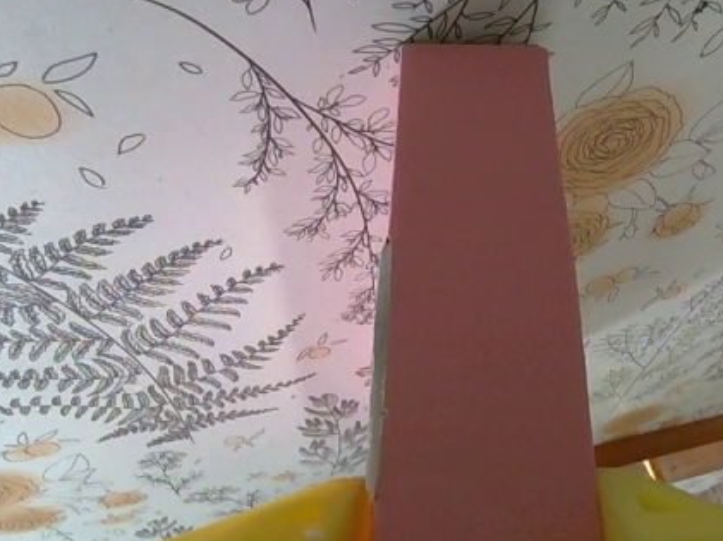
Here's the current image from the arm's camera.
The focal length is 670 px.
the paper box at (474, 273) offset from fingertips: Left by 0 mm, then up by 28 mm, then forward by 16 mm
